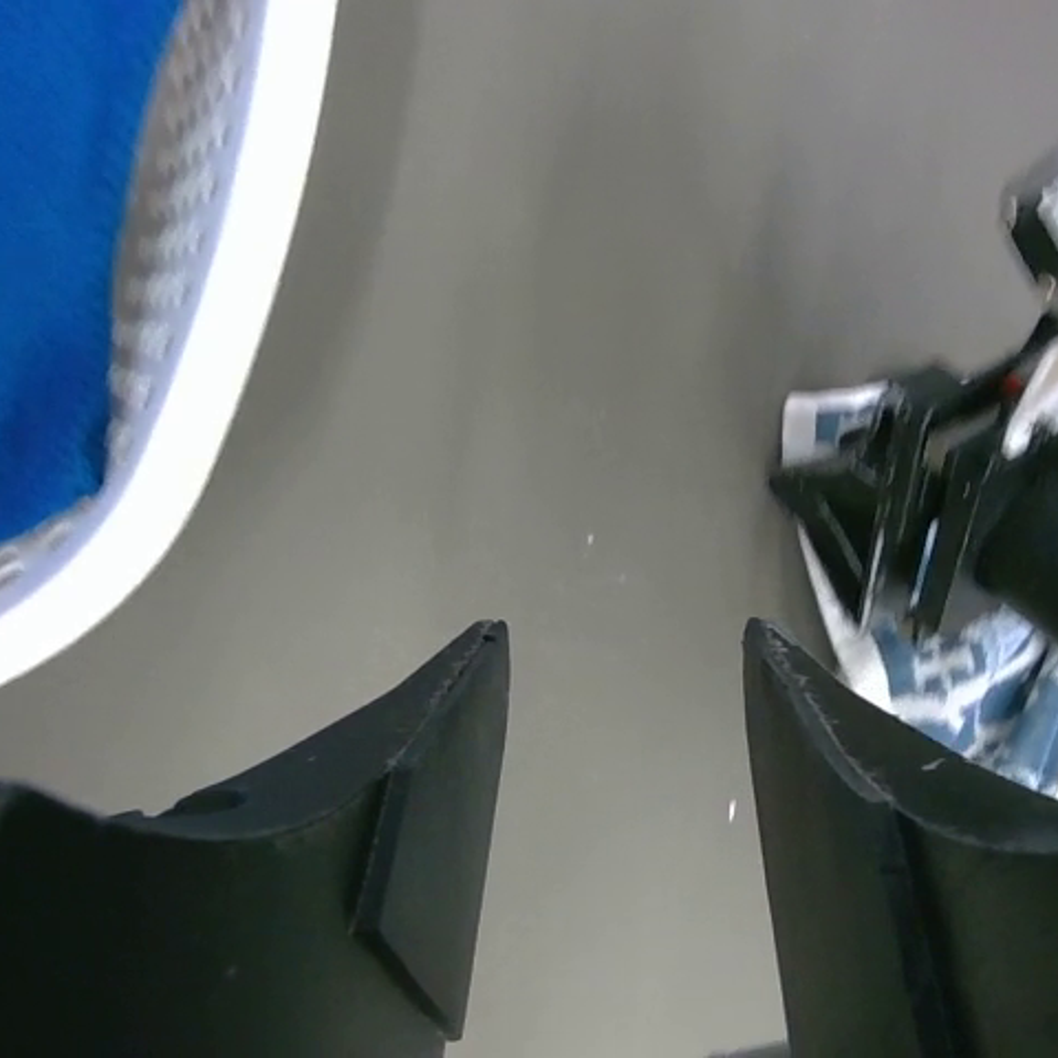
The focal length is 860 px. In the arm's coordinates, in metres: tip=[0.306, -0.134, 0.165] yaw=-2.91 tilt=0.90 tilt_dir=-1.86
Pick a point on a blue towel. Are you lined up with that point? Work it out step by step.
Blue towel: pixel (20, 93)
Spot straight below the gripper: (378, 543)
Offset right in the image ≈ -0.084 m
Offset up in the image ≈ 0.097 m
Image right, in the arm's axes = (cos(yaw), sin(yaw)) = (cos(-2.91), sin(-2.91)) = (-0.973, -0.230)
Image up, in the arm's axes = (-sin(yaw), cos(yaw)) = (0.230, -0.973)
Move = offset right · image right + offset up · image up = -0.084 · (-0.973, -0.230) + 0.097 · (0.230, -0.973) = (0.104, -0.075) m
Target = tip + move = (0.306, -0.134) + (0.104, -0.075) = (0.410, -0.209) m
Length of the move = √(0.104² + (-0.075)²) = 0.128 m
Lined up (within 0.02 m)? 0.128 ≥ 0.02, so no
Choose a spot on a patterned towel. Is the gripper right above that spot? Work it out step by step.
Patterned towel: pixel (990, 693)
Spot straight below the gripper: (378, 543)
Offset right in the image ≈ 0.253 m
Offset up in the image ≈ -0.080 m
Image right, in the arm's axes = (cos(yaw), sin(yaw)) = (cos(-2.91), sin(-2.91)) = (-0.973, -0.230)
Image up, in the arm's axes = (-sin(yaw), cos(yaw)) = (0.230, -0.973)
Move = offset right · image right + offset up · image up = 0.253 · (-0.973, -0.230) + (-0.080) · (0.230, -0.973) = (-0.265, 0.020) m
Target = tip + move = (0.306, -0.134) + (-0.265, 0.020) = (0.041, -0.114) m
Length of the move = √((-0.265)² + 0.020²) = 0.266 m
Lined up (within 0.02 m)? 0.266 ≥ 0.02, so no
